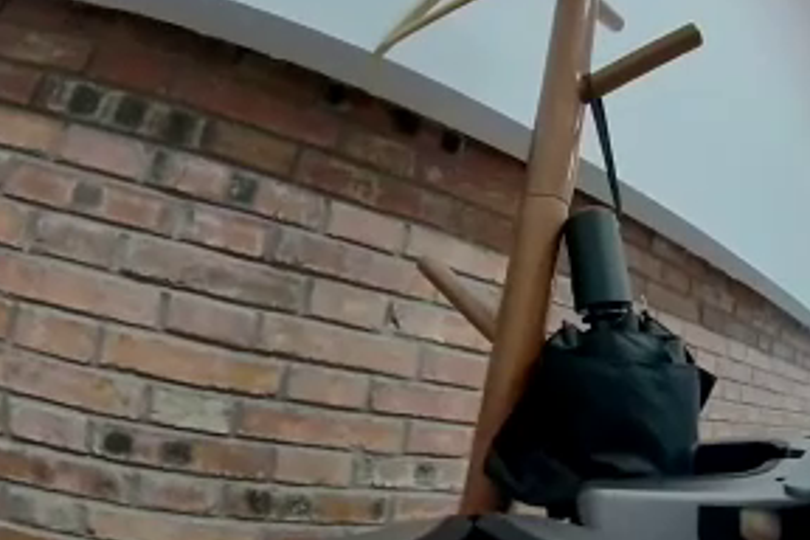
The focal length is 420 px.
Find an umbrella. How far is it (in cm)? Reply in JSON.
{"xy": [603, 400], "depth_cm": 20.1}
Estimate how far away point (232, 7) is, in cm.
36.8
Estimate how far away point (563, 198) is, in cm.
26.0
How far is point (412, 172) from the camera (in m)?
0.62
